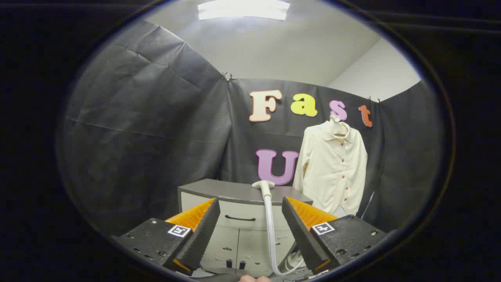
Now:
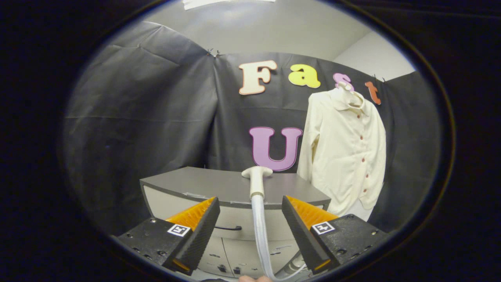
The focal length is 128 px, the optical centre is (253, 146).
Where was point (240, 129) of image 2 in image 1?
[249, 150]
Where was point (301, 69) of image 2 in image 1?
[302, 99]
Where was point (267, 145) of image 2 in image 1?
[270, 164]
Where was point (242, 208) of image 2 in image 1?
[258, 205]
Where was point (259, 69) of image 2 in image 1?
[266, 98]
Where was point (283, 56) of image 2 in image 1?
[287, 84]
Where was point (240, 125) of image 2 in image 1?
[248, 147]
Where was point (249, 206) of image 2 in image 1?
[263, 203]
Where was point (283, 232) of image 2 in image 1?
[282, 223]
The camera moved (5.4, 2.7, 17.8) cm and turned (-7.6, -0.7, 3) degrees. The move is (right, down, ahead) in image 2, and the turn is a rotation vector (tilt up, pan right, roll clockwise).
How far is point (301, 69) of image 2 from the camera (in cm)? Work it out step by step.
Match in image 1: (302, 99)
Lens distortion: too large to triangulate
Depth ~ 73.8 cm
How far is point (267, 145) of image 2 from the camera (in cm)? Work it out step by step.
Match in image 1: (270, 164)
Lens distortion: small
Corrected for the turn = (270, 164) rotated by (7.6, 0.7, -3) degrees = (272, 146)
Shift in x = 272 - 267 = 5 px, too small to triangulate
Depth ~ 75.5 cm
